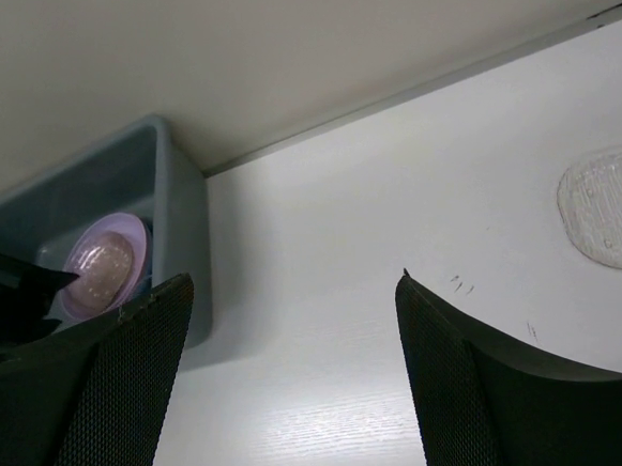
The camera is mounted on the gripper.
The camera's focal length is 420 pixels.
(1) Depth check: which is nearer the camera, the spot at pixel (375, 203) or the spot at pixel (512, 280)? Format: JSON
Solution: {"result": "spot at pixel (512, 280)"}
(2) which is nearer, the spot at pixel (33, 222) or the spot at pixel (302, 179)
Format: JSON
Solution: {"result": "spot at pixel (302, 179)"}
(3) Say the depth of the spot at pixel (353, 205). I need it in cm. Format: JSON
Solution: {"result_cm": 60.2}
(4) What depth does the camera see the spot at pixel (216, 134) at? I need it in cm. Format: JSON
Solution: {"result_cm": 70.0}
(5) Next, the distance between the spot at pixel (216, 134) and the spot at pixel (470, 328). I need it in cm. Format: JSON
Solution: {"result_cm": 66.2}
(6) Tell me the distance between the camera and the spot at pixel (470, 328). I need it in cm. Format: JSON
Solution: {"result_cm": 9.5}
